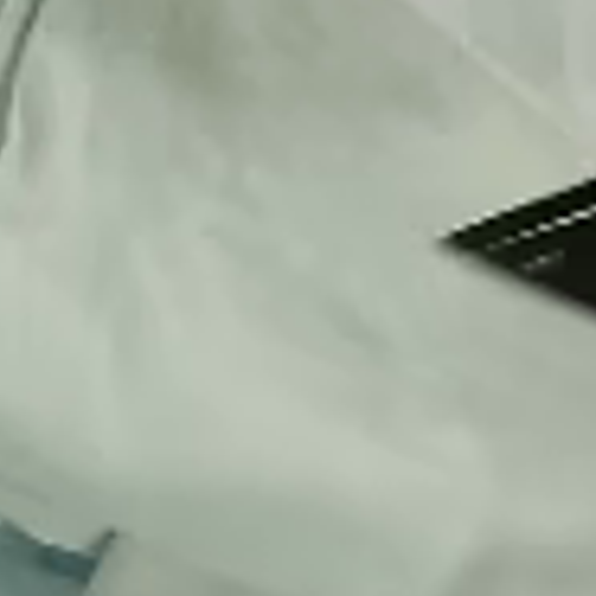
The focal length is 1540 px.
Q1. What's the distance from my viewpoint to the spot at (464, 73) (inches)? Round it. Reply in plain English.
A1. Relative to the camera, the spot at (464, 73) sits at a depth of 19 in.

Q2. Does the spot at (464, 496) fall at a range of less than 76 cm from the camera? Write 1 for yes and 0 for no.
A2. 1

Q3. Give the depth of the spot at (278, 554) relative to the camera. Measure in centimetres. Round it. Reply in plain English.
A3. The range from the camera to the spot at (278, 554) is 42 cm.

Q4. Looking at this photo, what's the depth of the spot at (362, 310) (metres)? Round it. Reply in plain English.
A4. From the lens, the spot at (362, 310) is about 0.45 m away.

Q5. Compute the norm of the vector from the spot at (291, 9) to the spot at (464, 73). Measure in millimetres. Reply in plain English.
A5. A straight line from the spot at (291, 9) to the spot at (464, 73) would be 64 mm long.

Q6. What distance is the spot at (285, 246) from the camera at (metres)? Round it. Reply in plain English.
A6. The camera is separated from the spot at (285, 246) by 0.44 m.

